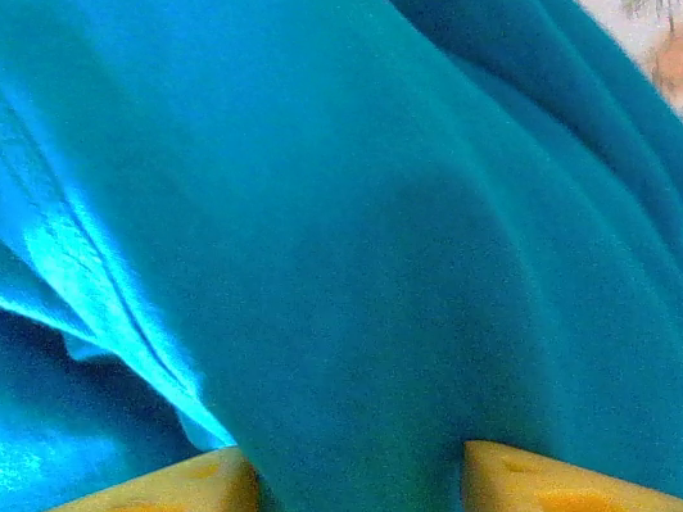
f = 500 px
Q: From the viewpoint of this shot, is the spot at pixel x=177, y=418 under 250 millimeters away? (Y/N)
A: Y
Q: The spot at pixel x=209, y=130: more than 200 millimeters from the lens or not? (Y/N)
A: N
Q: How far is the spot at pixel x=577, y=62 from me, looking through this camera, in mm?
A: 117 millimeters
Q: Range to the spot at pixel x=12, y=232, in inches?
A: 3.4 inches
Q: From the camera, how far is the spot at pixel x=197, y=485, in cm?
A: 7.3 centimeters
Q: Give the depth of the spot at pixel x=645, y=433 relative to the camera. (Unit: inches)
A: 4.1 inches
